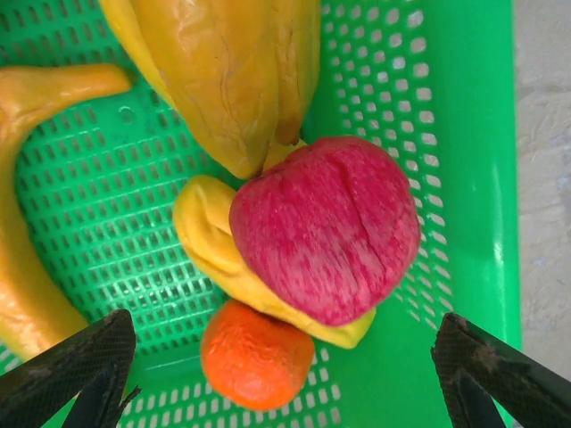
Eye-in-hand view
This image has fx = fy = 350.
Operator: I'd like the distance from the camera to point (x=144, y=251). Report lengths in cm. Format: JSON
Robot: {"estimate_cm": 19.8}
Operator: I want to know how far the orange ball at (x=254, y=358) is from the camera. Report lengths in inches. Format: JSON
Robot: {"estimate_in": 6.4}
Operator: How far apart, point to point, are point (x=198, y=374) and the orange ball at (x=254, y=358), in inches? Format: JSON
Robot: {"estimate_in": 3.0}
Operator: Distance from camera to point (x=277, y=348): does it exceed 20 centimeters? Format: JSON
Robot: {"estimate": false}
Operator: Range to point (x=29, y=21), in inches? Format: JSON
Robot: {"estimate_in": 6.3}
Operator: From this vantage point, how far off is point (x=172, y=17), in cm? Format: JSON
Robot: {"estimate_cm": 8.4}
